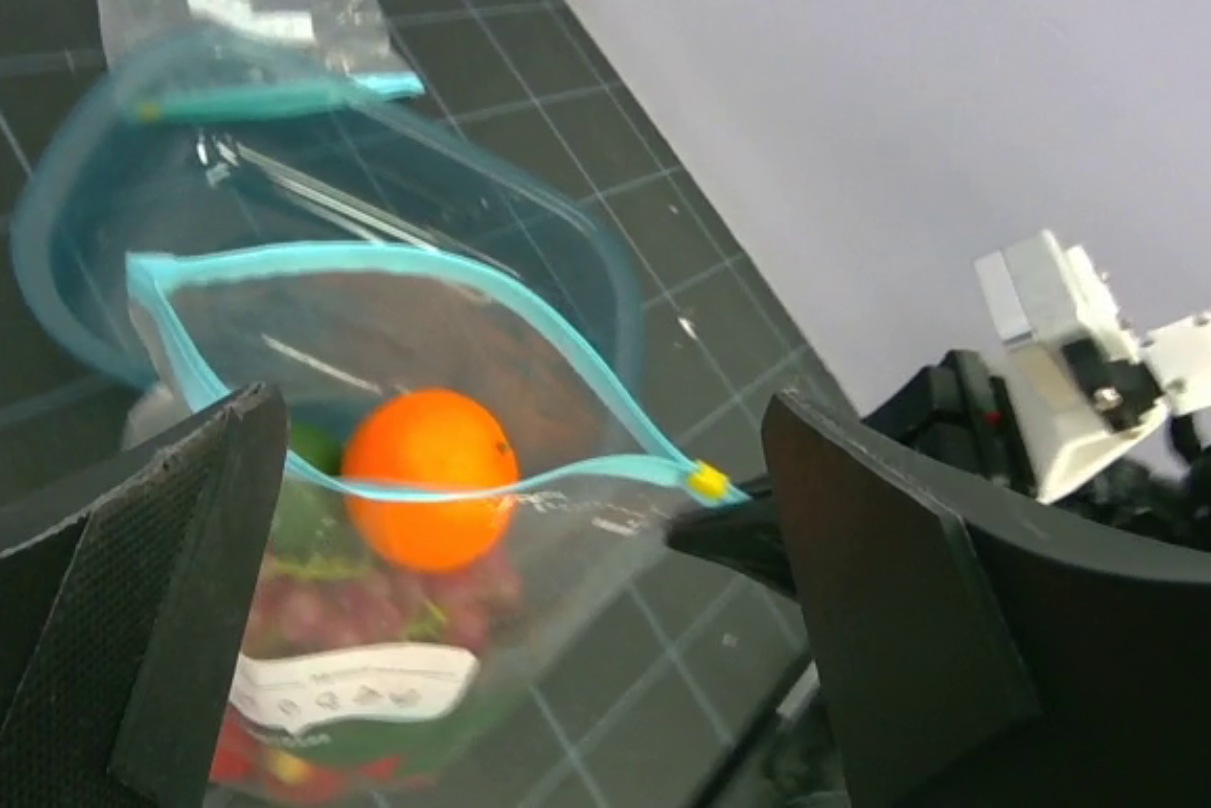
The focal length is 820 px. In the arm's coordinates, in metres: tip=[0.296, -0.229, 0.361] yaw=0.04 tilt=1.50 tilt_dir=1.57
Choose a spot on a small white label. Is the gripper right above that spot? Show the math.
Small white label: at (344, 681)
Going straight down, the gripper lands at: (171, 703)
Offset right in the image ≈ 0.041 m
Offset up in the image ≈ -0.008 m (as if seen from straight overhead; perspective puts the point's pixel above the landing spot)
Image right, in the arm's axes = (cos(yaw), sin(yaw)) = (cos(0.04), sin(0.04)) = (0.999, 0.040)
Image up, in the arm's axes = (-sin(yaw), cos(yaw)) = (-0.040, 0.999)
Move = offset right × image right + offset up × image up = 0.041 × (0.999, 0.040) + (-0.008) × (-0.040, 0.999) = (0.041, -0.006) m
Goal = tip + move = (0.296, -0.229) + (0.041, -0.006) = (0.337, -0.235) m
Distance to move = √(0.041² + (-0.006)²) = 0.041 m
Lined up (within 0.02 m)? 0.041 ≥ 0.02, so no
